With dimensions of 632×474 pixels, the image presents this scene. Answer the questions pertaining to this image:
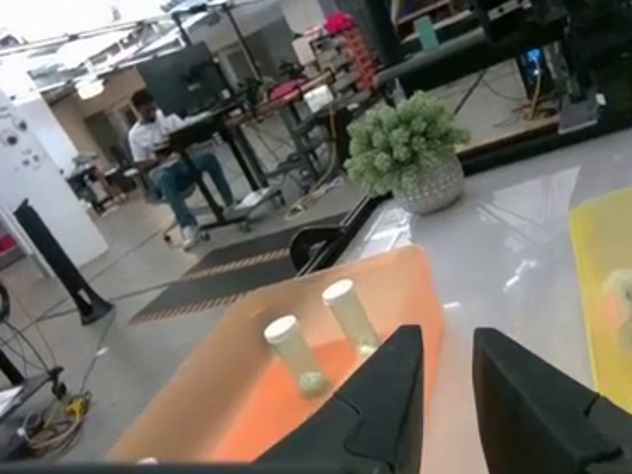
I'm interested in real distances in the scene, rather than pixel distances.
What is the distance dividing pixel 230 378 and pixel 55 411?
284.6 cm

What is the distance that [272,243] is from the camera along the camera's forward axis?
133.15 inches

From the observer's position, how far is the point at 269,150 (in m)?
4.78

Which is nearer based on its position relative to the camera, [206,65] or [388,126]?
[388,126]

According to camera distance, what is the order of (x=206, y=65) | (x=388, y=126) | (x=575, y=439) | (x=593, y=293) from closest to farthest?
(x=575, y=439) < (x=593, y=293) < (x=388, y=126) < (x=206, y=65)

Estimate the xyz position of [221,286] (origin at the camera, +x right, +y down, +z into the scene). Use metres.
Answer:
(-0.515, 0.281, 3.212)

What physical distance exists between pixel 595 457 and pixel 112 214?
233.21 inches

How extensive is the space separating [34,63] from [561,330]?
5675mm

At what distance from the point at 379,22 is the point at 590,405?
41.41 inches

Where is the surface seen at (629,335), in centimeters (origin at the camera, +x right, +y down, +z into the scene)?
(19.8, 6.2, 32.0)

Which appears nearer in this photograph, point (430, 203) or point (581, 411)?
point (581, 411)

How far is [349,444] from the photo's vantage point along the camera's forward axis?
62 millimetres

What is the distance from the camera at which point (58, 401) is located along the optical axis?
3.00 m

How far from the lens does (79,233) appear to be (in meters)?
5.05

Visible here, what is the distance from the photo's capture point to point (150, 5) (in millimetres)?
5286

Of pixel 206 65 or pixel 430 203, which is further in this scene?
pixel 206 65

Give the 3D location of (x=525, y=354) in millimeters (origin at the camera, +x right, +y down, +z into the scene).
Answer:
(35, 19, 87)

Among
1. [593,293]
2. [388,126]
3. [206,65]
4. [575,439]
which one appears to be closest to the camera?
[575,439]

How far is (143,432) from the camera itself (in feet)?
1.22

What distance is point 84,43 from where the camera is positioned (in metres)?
5.27

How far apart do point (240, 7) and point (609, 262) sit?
16.451ft

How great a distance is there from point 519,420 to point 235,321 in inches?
17.00

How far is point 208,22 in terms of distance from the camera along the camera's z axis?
501.2cm
